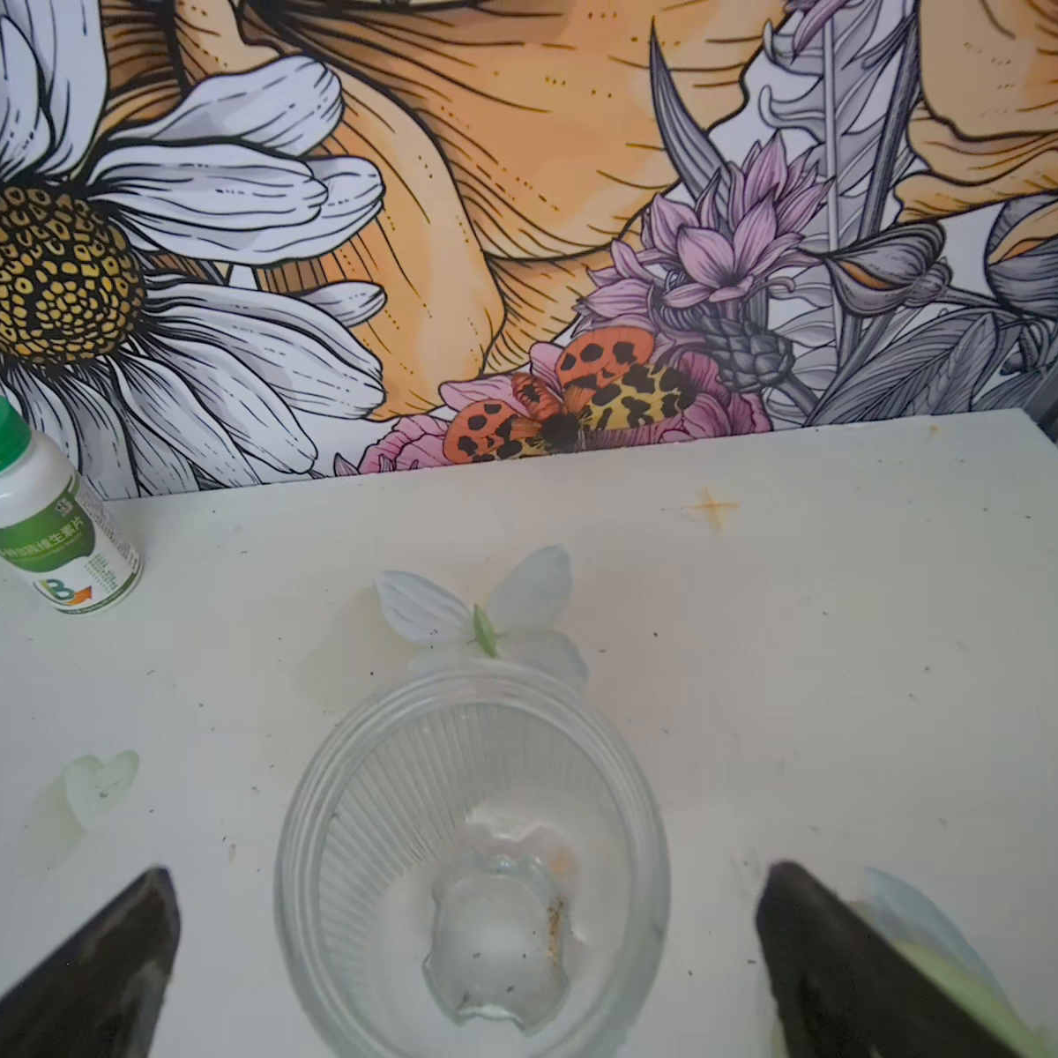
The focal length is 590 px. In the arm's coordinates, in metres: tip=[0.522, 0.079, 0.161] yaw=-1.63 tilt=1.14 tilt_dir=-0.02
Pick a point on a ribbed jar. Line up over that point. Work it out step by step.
Ribbed jar: pixel (472, 853)
Going straight down, the gripper lands at: (509, 984)
Gap right in the image: about -0.013 m
Gap up in the image: about 0.040 m
Image right, in the arm's axes = (cos(yaw), sin(yaw)) = (cos(-1.63), sin(-1.63)) = (-0.059, -0.998)
Image up, in the arm's axes = (-sin(yaw), cos(yaw)) = (0.998, -0.059)
Move = gap right * image right + gap up * image up = -0.013 * (-0.059, -0.998) + 0.040 * (0.998, -0.059) = (0.041, 0.011) m
New position = tip + move = (0.522, 0.079) + (0.041, 0.011) = (0.563, 0.090) m
Distance to move = sqrt(0.041^2 + 0.011^2) = 0.042 m
Already lined up (within 0.02 m)? 0.042 >= 0.02, so no
